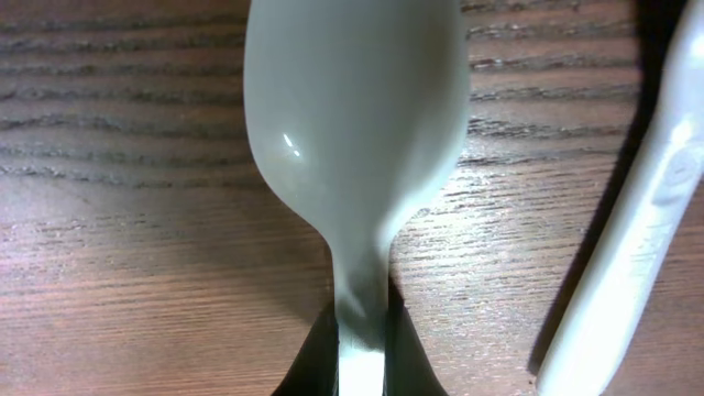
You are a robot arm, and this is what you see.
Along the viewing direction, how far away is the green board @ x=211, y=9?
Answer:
green board not found
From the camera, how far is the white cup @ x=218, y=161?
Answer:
no white cup visible
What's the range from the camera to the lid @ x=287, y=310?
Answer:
not in this picture
